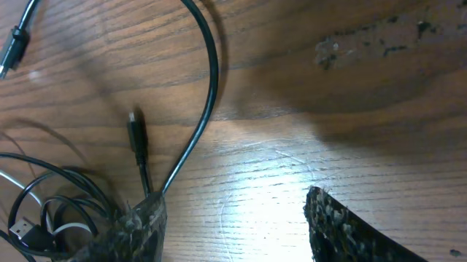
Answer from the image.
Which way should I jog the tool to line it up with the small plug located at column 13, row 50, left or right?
Hmm, left.
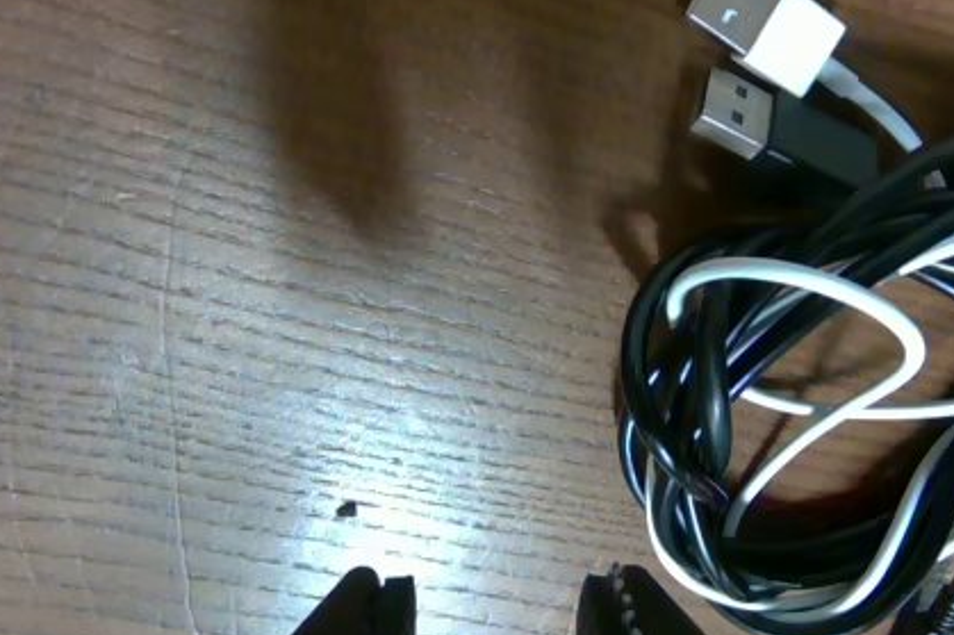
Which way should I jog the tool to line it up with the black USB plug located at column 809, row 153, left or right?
Hmm, right.
